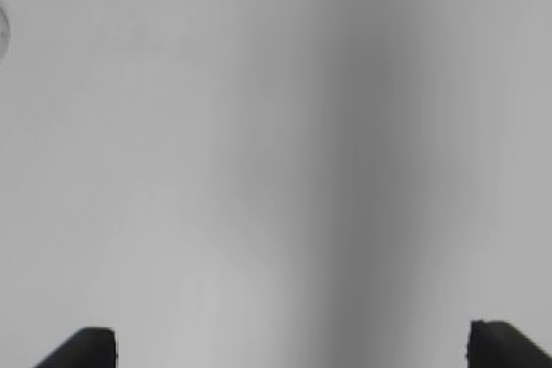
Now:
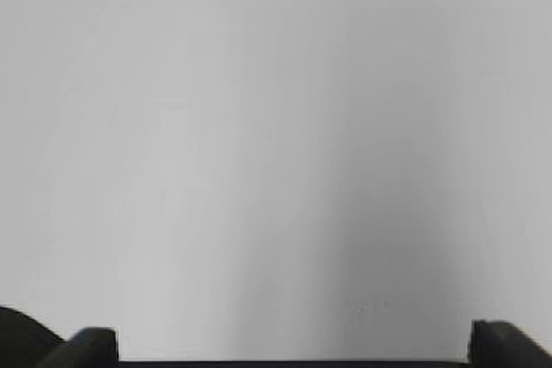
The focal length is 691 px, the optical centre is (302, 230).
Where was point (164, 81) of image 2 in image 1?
[121, 211]
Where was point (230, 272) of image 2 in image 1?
out of view
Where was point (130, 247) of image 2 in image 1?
hidden
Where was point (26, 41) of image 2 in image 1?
out of view
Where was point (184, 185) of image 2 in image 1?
[140, 305]
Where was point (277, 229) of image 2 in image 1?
[221, 345]
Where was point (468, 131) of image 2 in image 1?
[387, 265]
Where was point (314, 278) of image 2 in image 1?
out of view
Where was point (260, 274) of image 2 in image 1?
out of view
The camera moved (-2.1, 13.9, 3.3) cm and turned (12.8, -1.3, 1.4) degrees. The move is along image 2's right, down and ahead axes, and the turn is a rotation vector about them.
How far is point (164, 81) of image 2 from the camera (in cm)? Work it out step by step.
In image 1: (121, 211)
Lens distortion: small
With the camera's turn undone = (121, 211) rotated by (-12.8, 1.3, -1.4) degrees = (136, 371)
Shift in y = 371 - 81 = 290 px
Pixels from centre = 371 - 230 = 141 px
Depth = (focal length * move down - pixels from centre * move ahead) / shift = (691 * 13.9 - 141 * 3.3) / 290 = (9604.9 - 465.3) / 290 = 9139.6 / 290 = 31.5 cm
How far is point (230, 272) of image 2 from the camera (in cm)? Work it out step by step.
In image 1: out of view, so can't triangulate
Estimated depth: about 30.1 cm
